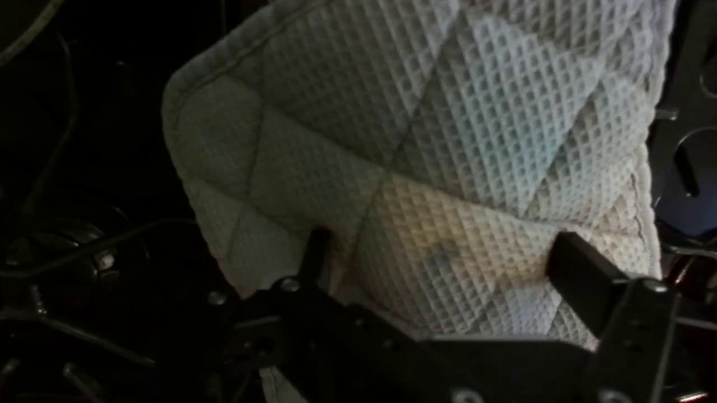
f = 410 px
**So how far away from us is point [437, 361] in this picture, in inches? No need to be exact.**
About 3 in from the camera.

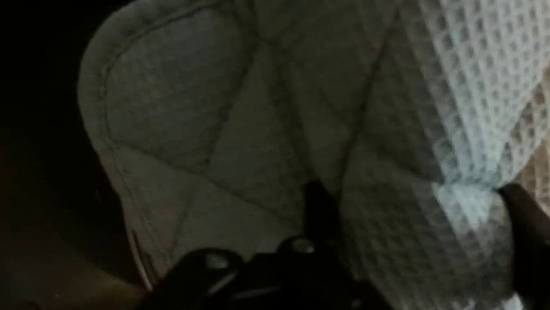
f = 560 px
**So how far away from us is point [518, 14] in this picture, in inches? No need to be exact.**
About 5 in from the camera.

